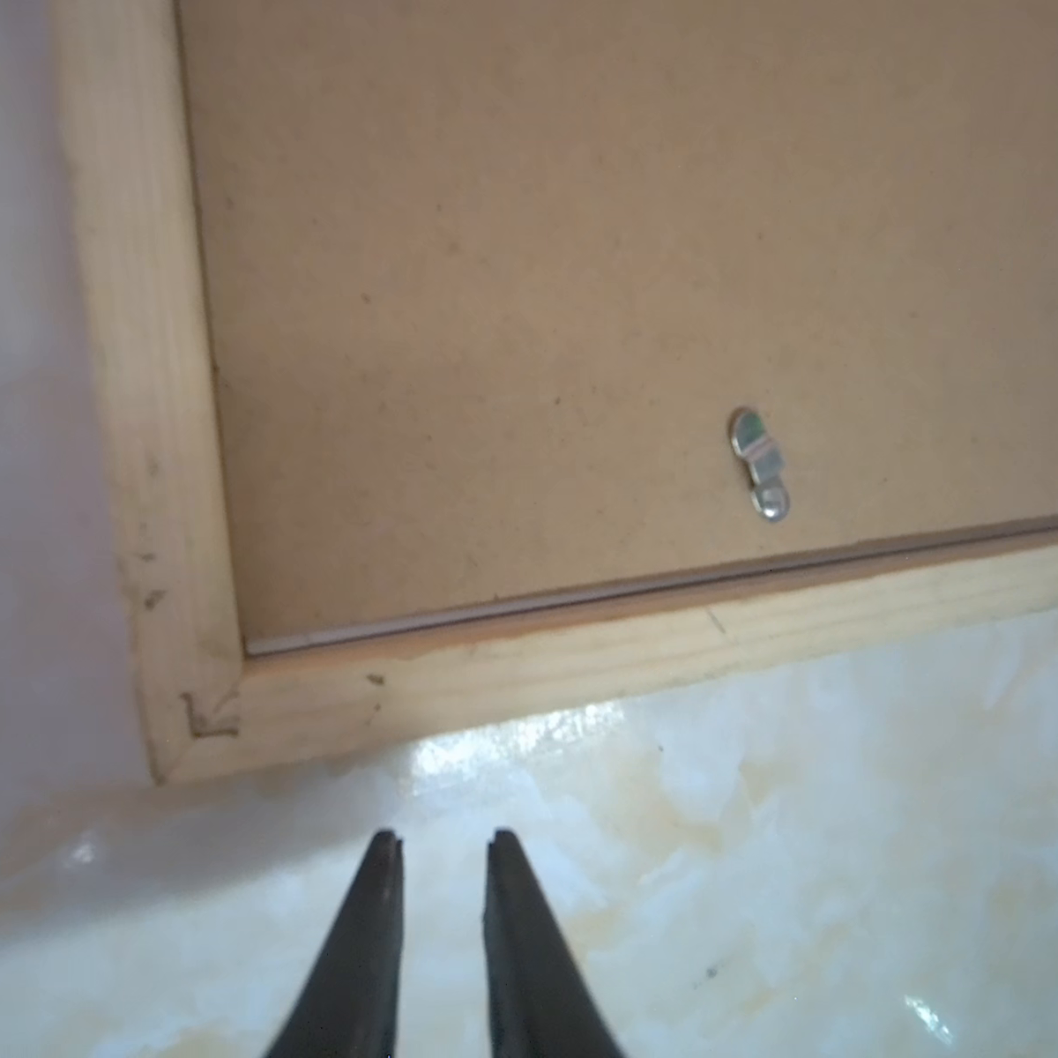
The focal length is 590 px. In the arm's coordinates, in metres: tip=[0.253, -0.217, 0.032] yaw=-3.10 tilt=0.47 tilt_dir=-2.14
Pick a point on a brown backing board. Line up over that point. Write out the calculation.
Brown backing board: pixel (948, 229)
Going straight down, the gripper lands at: (402, 789)
Gap right in the image ~ 0.124 m
Gap up in the image ~ 0.109 m
Image right, in the arm's axes = (cos(yaw), sin(yaw)) = (cos(-3.10), sin(-3.10)) = (-0.999, -0.042)
Image up, in the arm's axes = (-sin(yaw), cos(yaw)) = (0.042, -0.999)
Move = gap right * image right + gap up * image up = 0.124 * (-0.999, -0.042) + 0.109 * (0.042, -0.999) = (-0.119, -0.114) m
New position = tip + move = (0.253, -0.217) + (-0.119, -0.114) = (0.134, -0.331) m
Distance to move = sqrt((-0.119)**2 + (-0.114)**2) = 0.165 m
Lined up before moving (within 0.02 m)? 0.165 >= 0.02, so no
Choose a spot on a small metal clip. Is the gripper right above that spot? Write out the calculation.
Small metal clip: pixel (754, 446)
Going straight down, the gripper lands at: (402, 789)
Gap right in the image ~ 0.073 m
Gap up in the image ~ 0.063 m
Image right, in the arm's axes = (cos(yaw), sin(yaw)) = (cos(-3.10), sin(-3.10)) = (-0.999, -0.042)
Image up, in the arm's axes = (-sin(yaw), cos(yaw)) = (0.042, -0.999)
Move = gap right * image right + gap up * image up = 0.073 * (-0.999, -0.042) + 0.063 * (0.042, -0.999) = (-0.070, -0.066) m
New position = tip + move = (0.253, -0.217) + (-0.070, -0.066) = (0.183, -0.283) m
Distance to move = sqrt((-0.070)**2 + (-0.066)**2) = 0.096 m
Lined up (within 0.02 m)? 0.096 >= 0.02, so no
